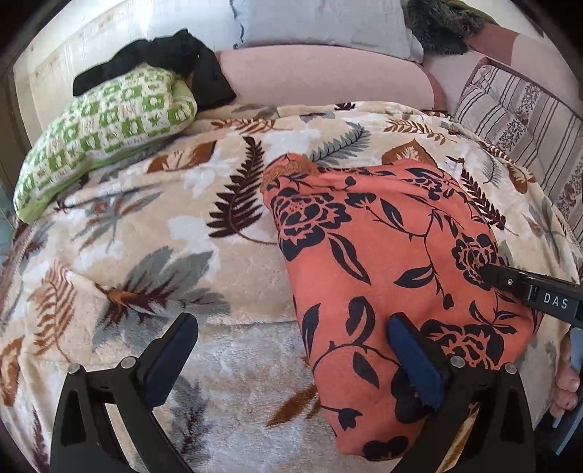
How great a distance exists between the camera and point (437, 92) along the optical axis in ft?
1.544

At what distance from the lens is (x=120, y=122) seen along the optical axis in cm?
26.8

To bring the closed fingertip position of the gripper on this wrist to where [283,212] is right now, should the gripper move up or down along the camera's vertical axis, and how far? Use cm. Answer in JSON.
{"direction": "up", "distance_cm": 6.4}

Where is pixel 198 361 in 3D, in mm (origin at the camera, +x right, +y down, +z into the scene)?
(-65, 80, 136)

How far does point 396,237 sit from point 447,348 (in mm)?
80

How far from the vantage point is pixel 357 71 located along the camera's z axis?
1.414 ft

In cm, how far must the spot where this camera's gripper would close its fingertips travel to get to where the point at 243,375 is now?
5.9

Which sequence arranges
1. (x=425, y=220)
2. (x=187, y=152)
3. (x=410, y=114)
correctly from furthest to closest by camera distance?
(x=410, y=114), (x=187, y=152), (x=425, y=220)

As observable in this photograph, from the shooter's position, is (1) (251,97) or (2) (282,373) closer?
(2) (282,373)

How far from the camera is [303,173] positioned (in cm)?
20.8

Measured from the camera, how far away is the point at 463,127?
47.2 centimetres

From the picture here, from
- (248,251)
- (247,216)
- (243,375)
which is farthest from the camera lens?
(247,216)

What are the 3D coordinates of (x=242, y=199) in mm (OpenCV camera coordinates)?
(-57, -60, 255)

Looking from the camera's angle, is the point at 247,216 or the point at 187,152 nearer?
the point at 247,216

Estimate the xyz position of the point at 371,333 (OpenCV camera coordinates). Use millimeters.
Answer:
(41, 42, 101)

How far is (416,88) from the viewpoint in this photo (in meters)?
0.459

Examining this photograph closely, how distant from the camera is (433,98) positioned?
47.3 centimetres

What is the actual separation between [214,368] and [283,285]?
0.282 feet

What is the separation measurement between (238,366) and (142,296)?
0.332 feet

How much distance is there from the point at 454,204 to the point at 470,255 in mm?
64

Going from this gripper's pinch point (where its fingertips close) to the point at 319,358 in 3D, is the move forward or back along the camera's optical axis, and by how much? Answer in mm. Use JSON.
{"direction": "back", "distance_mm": 26}

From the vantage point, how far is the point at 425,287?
120 millimetres

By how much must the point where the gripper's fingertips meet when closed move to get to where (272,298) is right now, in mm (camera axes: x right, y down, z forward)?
(-14, 3, 41)

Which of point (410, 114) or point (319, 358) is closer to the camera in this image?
point (319, 358)

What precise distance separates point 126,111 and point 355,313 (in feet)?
1.533

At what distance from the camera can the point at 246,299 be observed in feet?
0.569

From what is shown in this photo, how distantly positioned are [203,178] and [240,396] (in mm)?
272
